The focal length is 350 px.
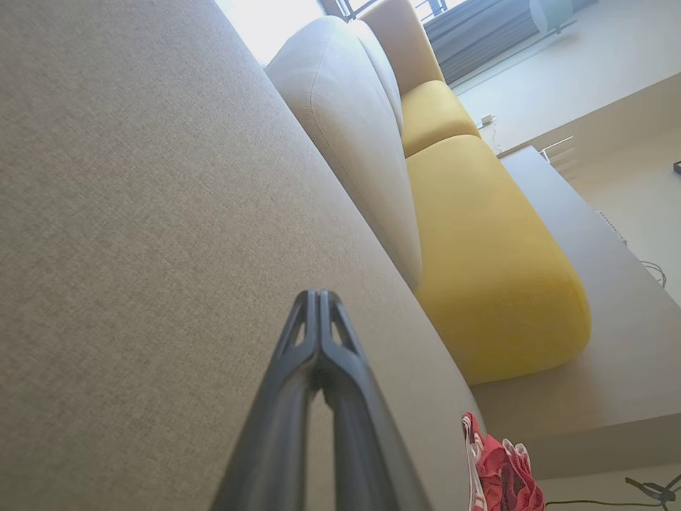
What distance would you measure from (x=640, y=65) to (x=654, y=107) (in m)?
0.326

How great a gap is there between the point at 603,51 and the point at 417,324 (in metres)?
2.741

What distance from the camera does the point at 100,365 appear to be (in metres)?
0.129

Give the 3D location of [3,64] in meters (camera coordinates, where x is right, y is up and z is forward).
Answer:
(-0.144, 0.083, 0.135)

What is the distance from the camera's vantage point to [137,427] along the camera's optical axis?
13.4cm

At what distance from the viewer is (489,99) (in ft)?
8.800

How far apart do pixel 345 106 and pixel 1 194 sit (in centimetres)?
74.1

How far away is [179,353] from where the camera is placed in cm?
15.9

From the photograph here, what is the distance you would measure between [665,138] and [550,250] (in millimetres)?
1532

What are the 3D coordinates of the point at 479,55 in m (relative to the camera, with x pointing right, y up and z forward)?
(1.304, 1.875, 3.374)

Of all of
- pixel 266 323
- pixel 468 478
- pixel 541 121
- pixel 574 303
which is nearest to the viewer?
pixel 266 323

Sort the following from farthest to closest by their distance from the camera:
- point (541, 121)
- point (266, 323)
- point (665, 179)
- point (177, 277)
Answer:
1. point (541, 121)
2. point (665, 179)
3. point (266, 323)
4. point (177, 277)

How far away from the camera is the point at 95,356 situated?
12.8 cm

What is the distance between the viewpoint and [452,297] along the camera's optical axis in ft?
2.937

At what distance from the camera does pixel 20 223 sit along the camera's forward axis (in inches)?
4.72

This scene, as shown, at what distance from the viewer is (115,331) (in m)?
0.137

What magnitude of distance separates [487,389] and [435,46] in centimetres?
339.3

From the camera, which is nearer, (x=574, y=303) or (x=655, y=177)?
(x=574, y=303)

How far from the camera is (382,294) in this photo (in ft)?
1.371

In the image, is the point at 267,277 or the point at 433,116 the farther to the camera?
the point at 433,116

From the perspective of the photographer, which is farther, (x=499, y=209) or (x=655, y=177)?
(x=655, y=177)

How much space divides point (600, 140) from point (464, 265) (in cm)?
149.2

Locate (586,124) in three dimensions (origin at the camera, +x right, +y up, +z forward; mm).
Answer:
(1247, 665, 1834)
